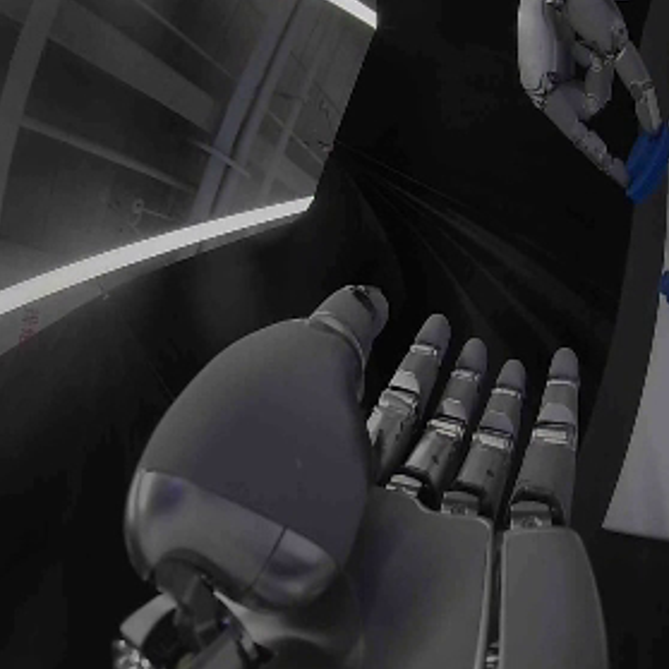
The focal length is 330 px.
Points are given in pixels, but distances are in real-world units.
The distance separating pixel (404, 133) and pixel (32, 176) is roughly 221.0 centimeters.
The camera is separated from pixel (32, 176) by 143.8 centimeters.
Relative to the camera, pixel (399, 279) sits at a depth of 92.2 centimeters.
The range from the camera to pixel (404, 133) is 117.1 centimeters.
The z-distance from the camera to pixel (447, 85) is 105.2 centimeters.
